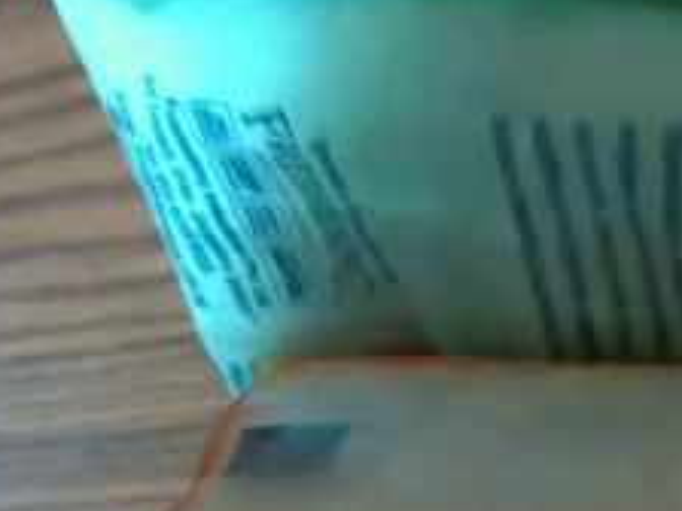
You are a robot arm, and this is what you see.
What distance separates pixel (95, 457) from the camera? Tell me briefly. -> Measured from the camera, pixel (95, 457) is 15.7 cm away.
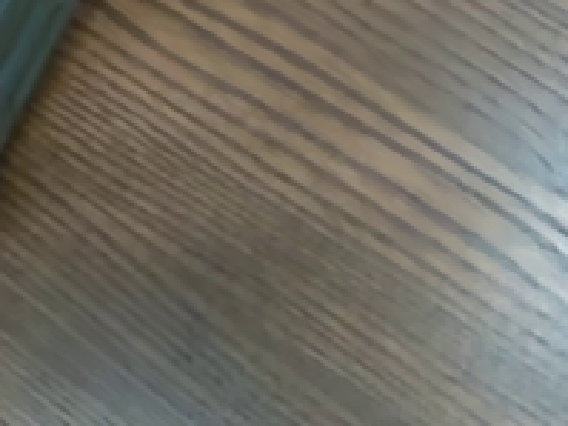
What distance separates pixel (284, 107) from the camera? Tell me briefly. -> Measured from the camera, pixel (284, 107) is 25.2 cm away.
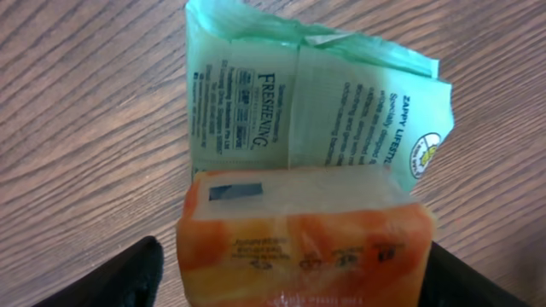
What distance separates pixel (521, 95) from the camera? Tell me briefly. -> Measured from the camera, pixel (521, 95) is 18.6 cm away.
